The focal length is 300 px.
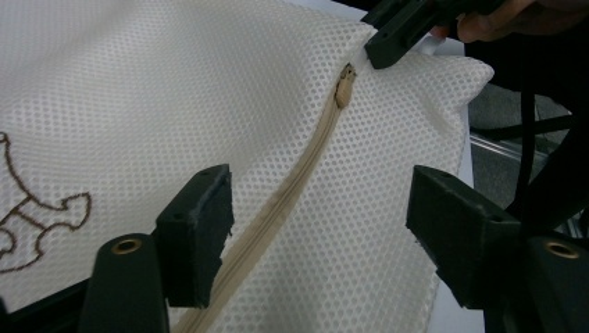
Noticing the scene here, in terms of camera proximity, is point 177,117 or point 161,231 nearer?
point 161,231

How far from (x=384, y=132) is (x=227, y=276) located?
0.119m

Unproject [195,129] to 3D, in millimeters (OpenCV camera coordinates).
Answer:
(-61, -23, 185)

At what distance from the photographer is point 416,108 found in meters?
0.187

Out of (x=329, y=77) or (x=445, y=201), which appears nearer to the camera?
(x=445, y=201)

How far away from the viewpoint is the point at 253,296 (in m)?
0.136

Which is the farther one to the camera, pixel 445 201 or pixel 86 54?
pixel 86 54

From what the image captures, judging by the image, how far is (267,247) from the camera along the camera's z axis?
14.6 centimetres

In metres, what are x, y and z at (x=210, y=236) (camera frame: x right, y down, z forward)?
(-0.022, 0.018, 0.079)

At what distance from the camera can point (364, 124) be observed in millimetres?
182

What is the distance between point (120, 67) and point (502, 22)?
25.4 cm

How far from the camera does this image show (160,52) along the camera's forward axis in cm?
21.9

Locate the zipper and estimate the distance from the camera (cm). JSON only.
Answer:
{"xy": [292, 188], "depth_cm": 15.9}

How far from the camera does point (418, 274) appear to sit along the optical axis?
14.9cm

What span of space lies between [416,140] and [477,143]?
1319 mm

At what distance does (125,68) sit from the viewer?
0.206m

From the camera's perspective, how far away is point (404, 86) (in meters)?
0.193

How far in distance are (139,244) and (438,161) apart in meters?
0.163
